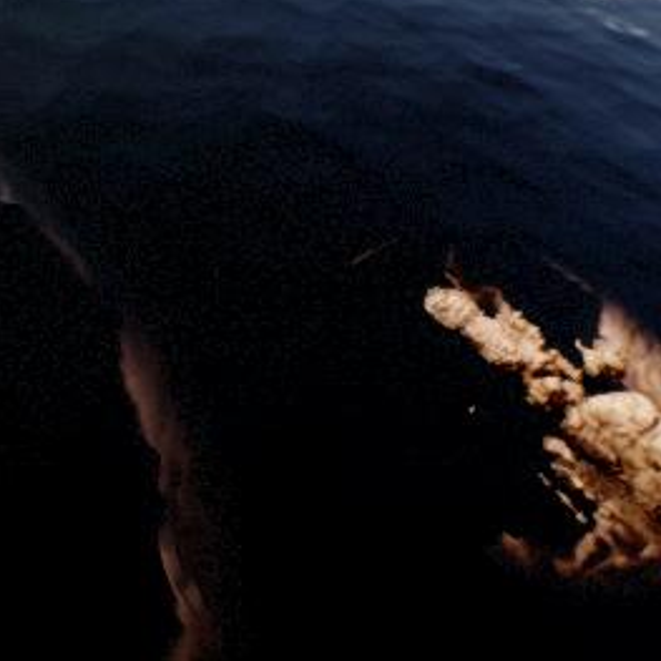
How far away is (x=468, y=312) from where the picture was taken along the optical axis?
123 feet

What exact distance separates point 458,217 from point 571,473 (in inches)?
613

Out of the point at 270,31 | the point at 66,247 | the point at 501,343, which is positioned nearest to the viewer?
the point at 66,247

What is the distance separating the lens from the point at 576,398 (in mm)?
36001

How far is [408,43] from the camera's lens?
2225 inches

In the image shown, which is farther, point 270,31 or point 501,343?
point 270,31

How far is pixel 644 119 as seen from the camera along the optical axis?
2343 inches

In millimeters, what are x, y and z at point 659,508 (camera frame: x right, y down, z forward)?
(12140, 6421, 33654)

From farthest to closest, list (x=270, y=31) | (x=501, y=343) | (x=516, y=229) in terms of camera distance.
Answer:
(x=270, y=31) > (x=516, y=229) > (x=501, y=343)

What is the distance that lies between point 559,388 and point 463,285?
7018 millimetres

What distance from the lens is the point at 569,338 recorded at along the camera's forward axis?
39724mm

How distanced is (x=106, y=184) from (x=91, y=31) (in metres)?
14.4

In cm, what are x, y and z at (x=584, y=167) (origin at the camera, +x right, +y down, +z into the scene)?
(1550, -1048, 5176)

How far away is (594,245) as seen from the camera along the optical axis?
4595 centimetres

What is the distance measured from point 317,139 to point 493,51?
22611mm

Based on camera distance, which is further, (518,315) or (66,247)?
(518,315)

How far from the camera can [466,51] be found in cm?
5850

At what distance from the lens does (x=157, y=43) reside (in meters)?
46.0

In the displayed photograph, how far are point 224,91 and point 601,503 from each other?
28.2 metres

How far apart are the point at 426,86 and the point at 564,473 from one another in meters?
29.0

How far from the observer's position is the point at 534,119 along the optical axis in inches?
2135

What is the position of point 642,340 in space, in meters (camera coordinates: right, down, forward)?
(14.63, 0.14, 41.45)

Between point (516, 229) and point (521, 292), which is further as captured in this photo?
point (516, 229)
